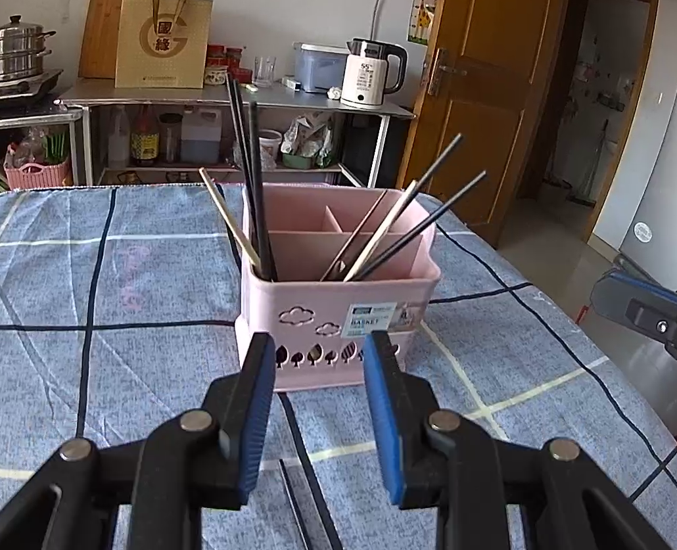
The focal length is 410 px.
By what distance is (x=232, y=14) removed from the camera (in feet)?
4.31

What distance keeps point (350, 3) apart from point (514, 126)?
0.94 meters

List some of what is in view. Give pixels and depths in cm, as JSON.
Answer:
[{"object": "counter", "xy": [28, 380], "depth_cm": 25.6}, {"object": "kettle", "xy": [372, 73], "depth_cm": 122.6}, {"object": "pink basket", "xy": [336, 306], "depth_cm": 29.3}]

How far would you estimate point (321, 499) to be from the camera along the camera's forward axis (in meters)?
0.25

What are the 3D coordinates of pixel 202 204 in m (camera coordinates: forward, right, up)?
(0.550, -0.195, 0.100)

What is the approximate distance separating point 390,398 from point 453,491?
0.104 ft

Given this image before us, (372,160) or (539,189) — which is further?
(539,189)

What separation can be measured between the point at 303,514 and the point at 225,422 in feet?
0.67

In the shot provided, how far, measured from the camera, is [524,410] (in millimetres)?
344

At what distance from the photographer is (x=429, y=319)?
1.434 ft

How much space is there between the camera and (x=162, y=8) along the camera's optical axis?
3.269ft

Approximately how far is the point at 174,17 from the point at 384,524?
1392 mm

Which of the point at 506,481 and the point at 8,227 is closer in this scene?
the point at 506,481

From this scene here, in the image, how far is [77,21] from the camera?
1.08 m

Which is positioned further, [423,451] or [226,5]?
[226,5]

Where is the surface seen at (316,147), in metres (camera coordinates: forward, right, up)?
(1.635, -0.090, 0.532)

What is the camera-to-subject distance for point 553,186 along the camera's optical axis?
3.25m

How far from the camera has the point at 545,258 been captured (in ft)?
7.56
